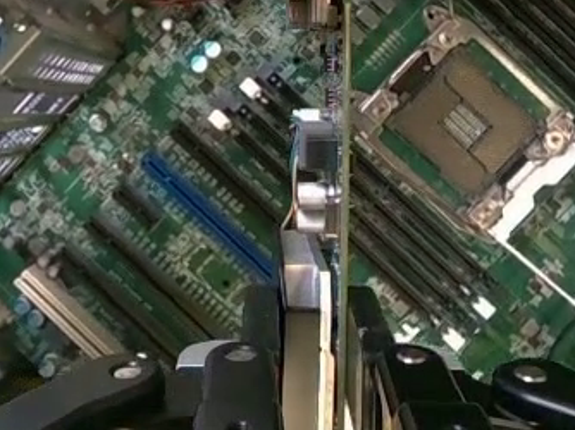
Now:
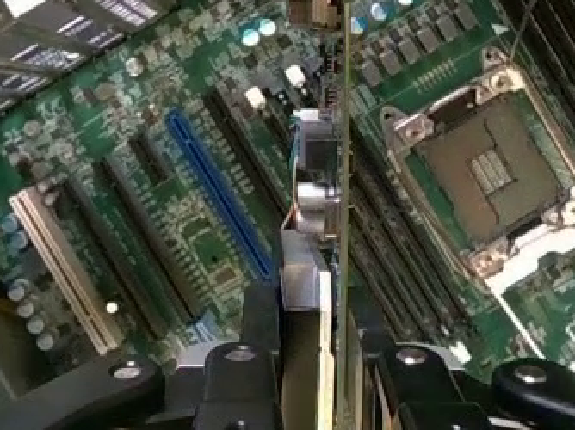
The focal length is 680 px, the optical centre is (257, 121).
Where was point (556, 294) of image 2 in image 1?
[562, 224]
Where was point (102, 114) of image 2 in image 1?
[80, 176]
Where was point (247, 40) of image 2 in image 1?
[197, 67]
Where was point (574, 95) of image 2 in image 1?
[522, 30]
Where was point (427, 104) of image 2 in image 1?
[385, 78]
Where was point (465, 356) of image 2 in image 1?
[491, 309]
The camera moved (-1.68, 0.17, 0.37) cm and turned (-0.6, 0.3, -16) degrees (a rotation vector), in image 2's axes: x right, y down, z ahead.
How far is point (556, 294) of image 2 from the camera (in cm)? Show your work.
In image 1: (562, 224)
Lens distortion: small
Without the rotation = (562, 224) rotated by (0.6, -0.3, 16) degrees = (518, 296)
Parallax in x = 518 - 556 = -38 px
Pixels from centre = 518 - 257 = 261 px
Depth = (focal length * move right - pixels from centre * move ahead) / parallax = (680 * (-1.68) - 261 * 0.37) / (-38) = (-1142.4 - 96.57) / (-38) = -1238.97 / (-38) = 32.6 cm
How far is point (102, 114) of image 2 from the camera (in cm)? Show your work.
In image 1: (80, 176)
Lens distortion: small
Without the rotation = (80, 176) rotated by (0.6, -0.3, 16) degrees = (69, 118)
Parallax in x = 69 - 102 = -33 px
Pixels from centre = 69 - 257 = -188 px
Depth = (focal length * move right - pixels from centre * move ahead) / parallax = (680 * (-1.68) - (-188) * 0.37) / (-33) = (-1142.4 - (-69.56)) / (-33) = -1072.84 / (-33) = 32.5 cm
